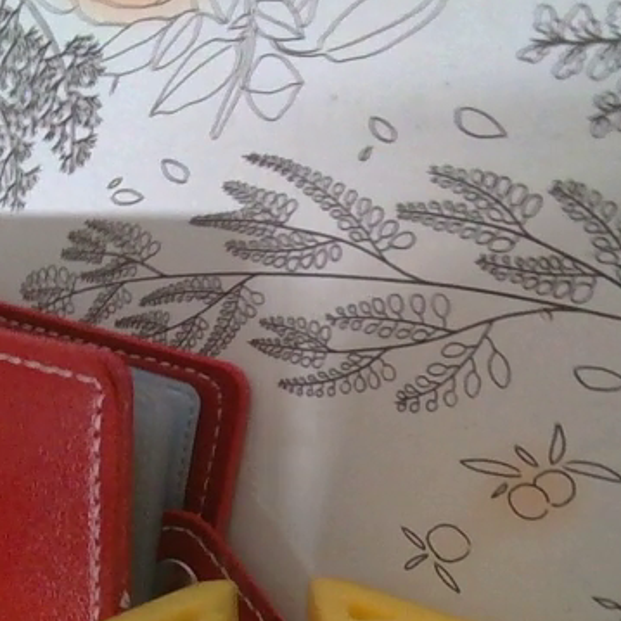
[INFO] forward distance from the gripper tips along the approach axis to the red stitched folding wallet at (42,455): 0.7cm
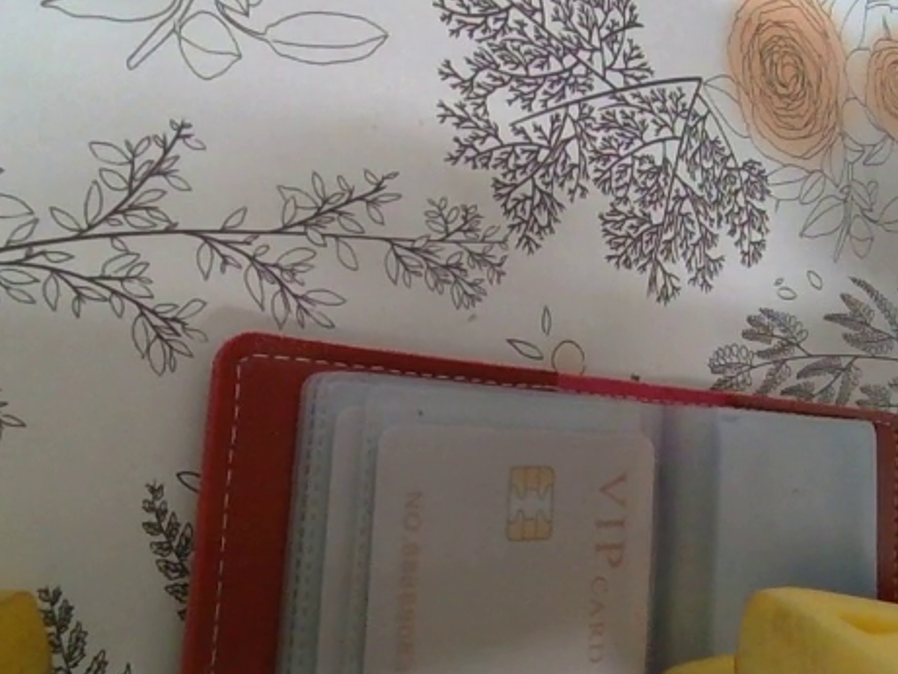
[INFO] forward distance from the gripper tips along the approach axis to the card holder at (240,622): 0.6cm
